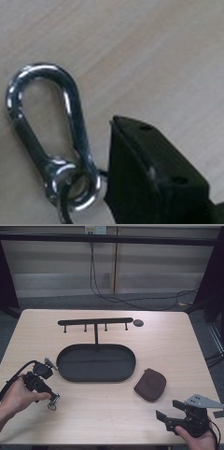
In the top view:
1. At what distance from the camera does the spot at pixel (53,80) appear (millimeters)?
130 mm
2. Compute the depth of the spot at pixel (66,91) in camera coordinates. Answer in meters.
0.132 m
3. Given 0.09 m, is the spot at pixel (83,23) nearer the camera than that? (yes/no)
No
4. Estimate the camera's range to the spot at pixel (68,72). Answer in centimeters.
13.4 cm
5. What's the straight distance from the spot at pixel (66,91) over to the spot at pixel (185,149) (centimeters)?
4.8 cm
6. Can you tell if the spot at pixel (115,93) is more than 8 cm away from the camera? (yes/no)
Yes
